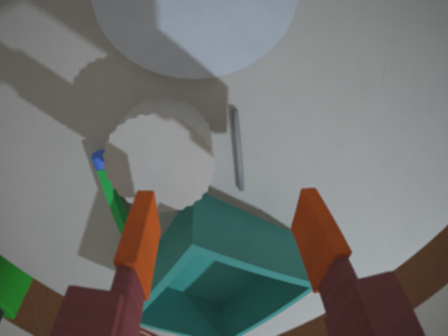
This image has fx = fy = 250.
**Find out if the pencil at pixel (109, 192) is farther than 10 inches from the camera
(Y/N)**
N

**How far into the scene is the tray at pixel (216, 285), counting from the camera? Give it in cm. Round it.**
Somewhere near 20 centimetres.

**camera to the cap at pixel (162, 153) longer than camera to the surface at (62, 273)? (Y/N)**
N

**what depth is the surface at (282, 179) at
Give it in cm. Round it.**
Close to 15 centimetres.

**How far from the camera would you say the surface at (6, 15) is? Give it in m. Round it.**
I'd say 0.08 metres.

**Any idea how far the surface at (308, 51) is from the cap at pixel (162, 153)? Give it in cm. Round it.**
Just about 9 centimetres.

